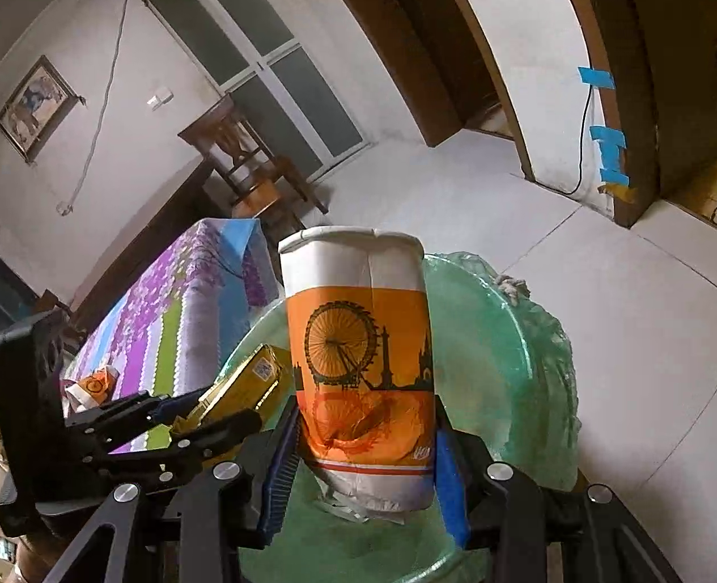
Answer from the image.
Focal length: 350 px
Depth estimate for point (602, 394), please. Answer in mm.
About 711 millimetres

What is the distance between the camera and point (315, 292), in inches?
About 4.1 inches

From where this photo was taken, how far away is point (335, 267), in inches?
About 4.1 inches

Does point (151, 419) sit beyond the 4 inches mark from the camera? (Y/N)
Y

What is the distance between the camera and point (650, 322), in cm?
About 73.4 centimetres

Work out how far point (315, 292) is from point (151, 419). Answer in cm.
About 18.2 centimetres

